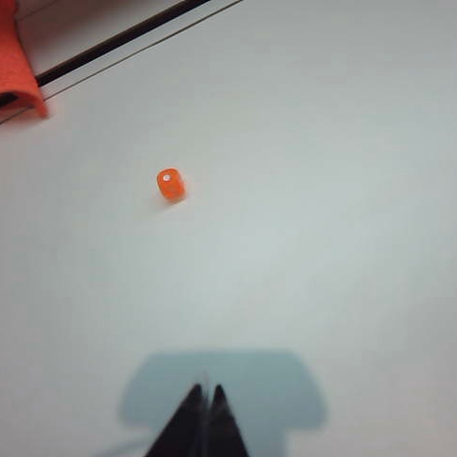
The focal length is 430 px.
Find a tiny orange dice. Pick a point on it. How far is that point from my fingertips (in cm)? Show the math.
Where the fingertips would meet: pixel (205, 402), depth: about 9.5 cm
Tiny orange dice: pixel (170, 185), depth: about 22.9 cm
Forward = object depth - fingertip depth = 22.9 - 9.5 = 13.4 cm
Right of the fingertips: about -3.2 cm
Down from the fingertips: about -6.1 cm
Straight-line distance = sqrt(forward^2 + right^2 + down^2) = sqrt(13.4^2 + (-3.2)^2 + (-6.1)^2) = 15.1 cm
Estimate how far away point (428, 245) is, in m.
0.20
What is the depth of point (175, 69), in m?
0.28
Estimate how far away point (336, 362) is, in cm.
18.2
